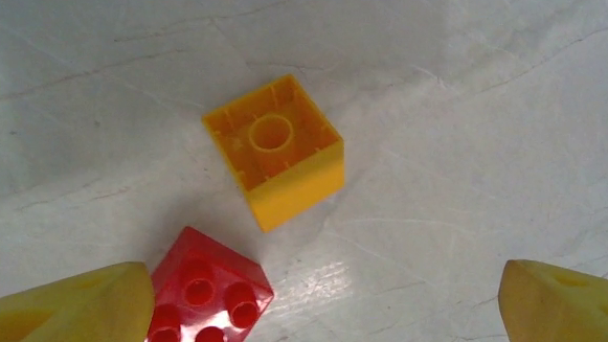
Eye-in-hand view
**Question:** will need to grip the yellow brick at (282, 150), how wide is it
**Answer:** 3.0 centimetres

